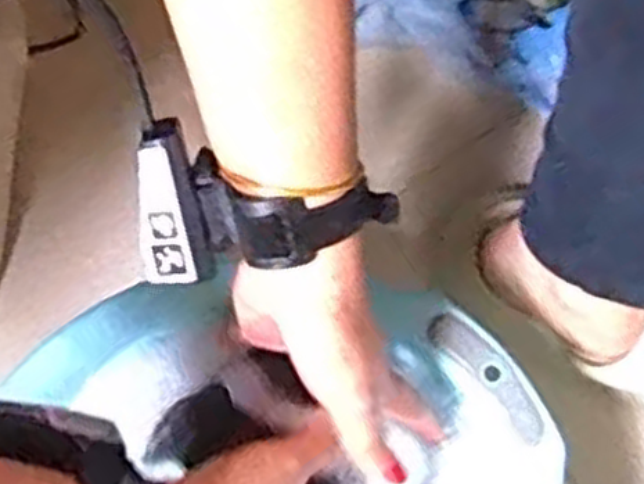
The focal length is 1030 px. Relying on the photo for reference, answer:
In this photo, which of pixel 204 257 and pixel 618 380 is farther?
pixel 618 380

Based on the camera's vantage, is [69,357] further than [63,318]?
No

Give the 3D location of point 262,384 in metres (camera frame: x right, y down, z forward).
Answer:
(-0.030, 0.073, 0.545)

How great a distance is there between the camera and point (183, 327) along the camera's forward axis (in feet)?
1.816

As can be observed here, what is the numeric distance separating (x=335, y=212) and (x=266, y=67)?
0.075 metres

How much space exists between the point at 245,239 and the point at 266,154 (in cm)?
4.1

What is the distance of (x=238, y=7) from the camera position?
1.225 ft

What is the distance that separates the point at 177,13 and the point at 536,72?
0.915 feet

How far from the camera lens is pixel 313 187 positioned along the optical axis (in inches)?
16.40

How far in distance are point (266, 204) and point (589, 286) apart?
19.5 cm

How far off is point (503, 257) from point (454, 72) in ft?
0.500

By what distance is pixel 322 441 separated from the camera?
1.661 ft

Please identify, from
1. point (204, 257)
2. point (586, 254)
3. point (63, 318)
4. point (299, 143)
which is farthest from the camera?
point (63, 318)

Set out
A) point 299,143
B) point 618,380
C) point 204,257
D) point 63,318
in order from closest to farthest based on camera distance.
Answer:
point 299,143, point 204,257, point 618,380, point 63,318

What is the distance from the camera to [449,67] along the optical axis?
26.58 inches

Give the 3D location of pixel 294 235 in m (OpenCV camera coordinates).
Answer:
(-0.011, -0.003, 0.429)

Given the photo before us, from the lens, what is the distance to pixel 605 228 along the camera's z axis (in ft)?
1.551

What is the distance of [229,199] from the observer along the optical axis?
0.442 m

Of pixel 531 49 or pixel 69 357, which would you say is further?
pixel 531 49

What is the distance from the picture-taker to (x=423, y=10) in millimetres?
668

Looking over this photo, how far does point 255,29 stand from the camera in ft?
1.238

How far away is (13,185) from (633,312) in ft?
1.285

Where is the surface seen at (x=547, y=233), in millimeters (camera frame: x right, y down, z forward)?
(118, -4, 529)
